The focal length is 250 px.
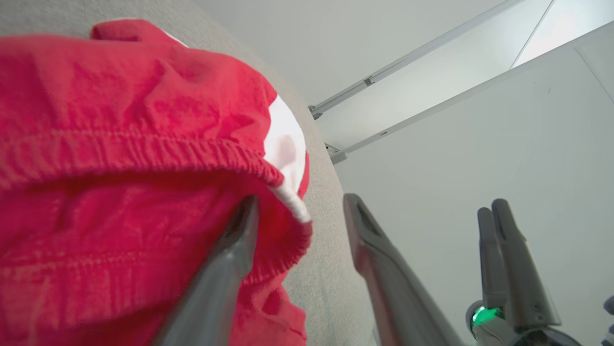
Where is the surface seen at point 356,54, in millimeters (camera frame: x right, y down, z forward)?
(174, -418, 905)

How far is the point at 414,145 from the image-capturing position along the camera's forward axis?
3.554 ft

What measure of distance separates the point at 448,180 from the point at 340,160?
467 millimetres

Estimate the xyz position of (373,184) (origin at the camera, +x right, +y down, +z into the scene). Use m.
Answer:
(0.298, 0.051, 1.122)

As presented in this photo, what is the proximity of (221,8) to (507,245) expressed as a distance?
2.478 feet

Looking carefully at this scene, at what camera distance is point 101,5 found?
0.505ft

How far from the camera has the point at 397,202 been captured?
104.5 cm

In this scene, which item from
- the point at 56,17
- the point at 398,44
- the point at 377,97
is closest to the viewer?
the point at 56,17

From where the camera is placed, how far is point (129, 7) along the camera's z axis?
0.582 ft

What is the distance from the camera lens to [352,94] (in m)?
1.089

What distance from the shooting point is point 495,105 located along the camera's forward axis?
38.13 inches

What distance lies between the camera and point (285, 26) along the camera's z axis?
2.429ft

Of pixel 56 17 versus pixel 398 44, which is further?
pixel 398 44

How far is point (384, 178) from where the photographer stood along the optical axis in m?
1.110

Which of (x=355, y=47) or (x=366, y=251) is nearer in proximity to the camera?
(x=366, y=251)

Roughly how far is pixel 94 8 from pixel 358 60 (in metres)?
0.898

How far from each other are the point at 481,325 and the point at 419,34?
3.170ft

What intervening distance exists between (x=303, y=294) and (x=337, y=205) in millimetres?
243

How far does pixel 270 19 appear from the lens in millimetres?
709

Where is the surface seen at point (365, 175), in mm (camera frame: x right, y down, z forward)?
(267, 10, 1147)

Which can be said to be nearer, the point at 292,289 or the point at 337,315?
the point at 292,289

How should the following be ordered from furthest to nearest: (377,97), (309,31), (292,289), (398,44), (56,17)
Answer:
(377,97) → (398,44) → (309,31) → (292,289) → (56,17)

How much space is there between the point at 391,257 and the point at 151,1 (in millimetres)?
264
